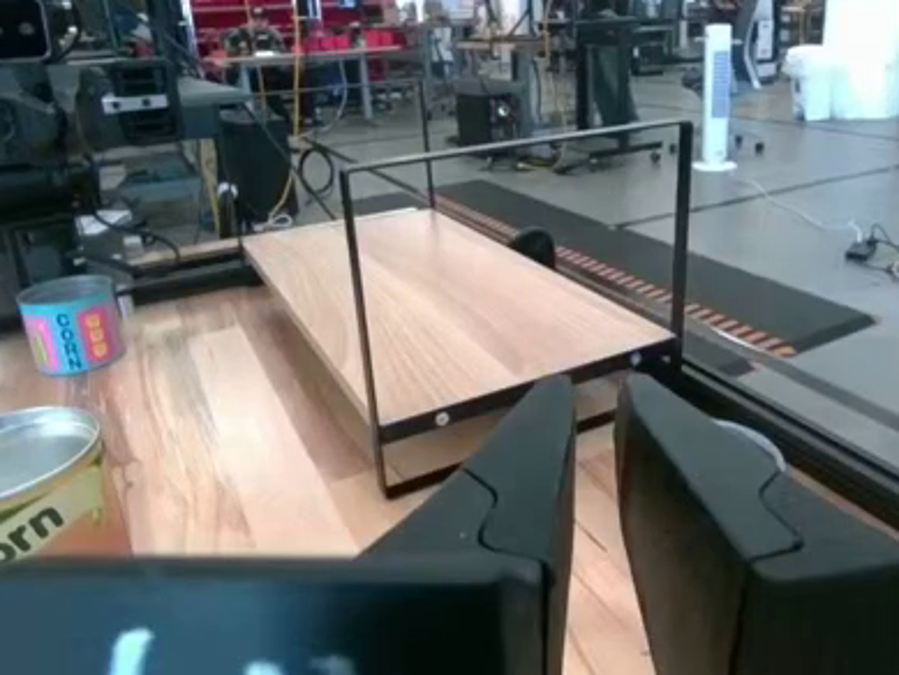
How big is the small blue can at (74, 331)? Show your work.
Actual span ≈ 7.9 cm
Edge pixels: (61, 279), (84, 371)
Apparent span = √((84 − 61)² + (371 − 279)²) = 95 px
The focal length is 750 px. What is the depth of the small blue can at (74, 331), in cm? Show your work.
Depth = focal length × actual span / apparent span = 750 × 7.9 / 95 = 62.4 cm
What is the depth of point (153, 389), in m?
0.55
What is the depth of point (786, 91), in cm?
508.3
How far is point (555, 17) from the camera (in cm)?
459.9
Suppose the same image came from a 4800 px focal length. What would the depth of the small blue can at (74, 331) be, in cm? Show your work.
Depth = focal length × actual span / apparent span = 4800 × 7.9 / 95 = 399.2 cm
